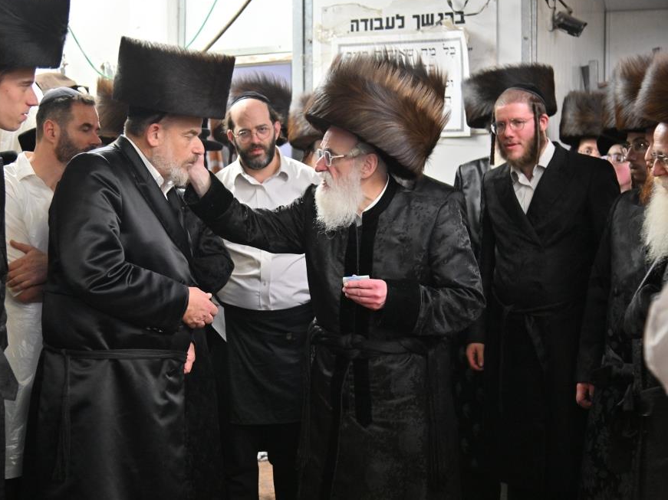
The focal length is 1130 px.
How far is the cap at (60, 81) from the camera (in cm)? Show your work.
Edges: (39, 88), (86, 86)
Physical size ≈ 19.3 cm
Size in pixels = √((86 - 39)² + (88 - 86)²) = 47 px
Depth = focal length × physical size / size in pixels = 1130 × 19.3 / 47 = 464.0 cm
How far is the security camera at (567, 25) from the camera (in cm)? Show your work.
Edges: (552, 16), (585, 27)
Physical size ≈ 17.2 cm
Size in pixels = √((585 - 552)² + (27 - 16)²) = 35 px
Depth = focal length × physical size / size in pixels = 1130 × 17.2 / 35 = 555.3 cm
